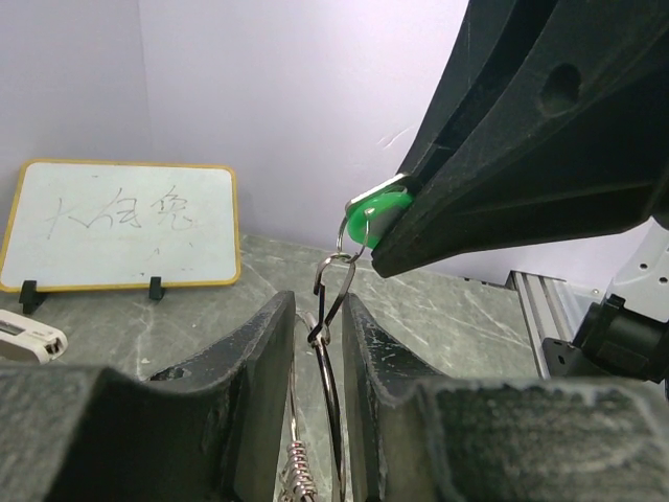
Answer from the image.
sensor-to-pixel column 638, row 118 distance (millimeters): 93
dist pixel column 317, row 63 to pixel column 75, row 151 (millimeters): 411
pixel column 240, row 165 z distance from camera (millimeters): 768
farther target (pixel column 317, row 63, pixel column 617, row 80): pixel column 317, row 63
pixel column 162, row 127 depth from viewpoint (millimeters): 772
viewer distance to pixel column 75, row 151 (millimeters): 646
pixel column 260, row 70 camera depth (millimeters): 684
